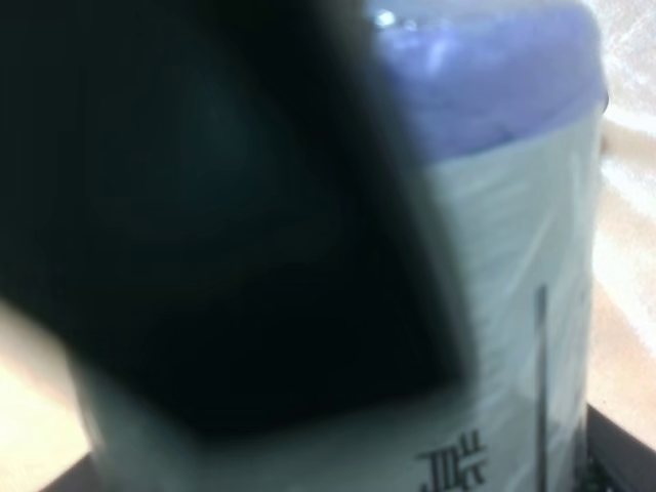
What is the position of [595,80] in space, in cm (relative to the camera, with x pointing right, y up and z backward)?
(18.8, 11.8, -44.8)

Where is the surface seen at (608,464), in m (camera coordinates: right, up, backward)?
(0.040, -0.031, -0.091)

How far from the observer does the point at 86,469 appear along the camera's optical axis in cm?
9.2

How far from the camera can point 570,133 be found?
430 millimetres

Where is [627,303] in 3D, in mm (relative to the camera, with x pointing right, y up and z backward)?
(174, -33, -369)

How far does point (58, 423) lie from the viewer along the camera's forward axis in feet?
1.147

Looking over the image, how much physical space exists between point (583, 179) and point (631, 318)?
0.333ft

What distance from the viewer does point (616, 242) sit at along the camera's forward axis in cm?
38.8

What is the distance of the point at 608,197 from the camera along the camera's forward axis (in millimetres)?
403

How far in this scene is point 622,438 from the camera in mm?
95

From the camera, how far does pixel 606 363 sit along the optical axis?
1.158ft

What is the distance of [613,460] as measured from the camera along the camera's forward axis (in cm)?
9.0

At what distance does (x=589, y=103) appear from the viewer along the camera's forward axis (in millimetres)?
442
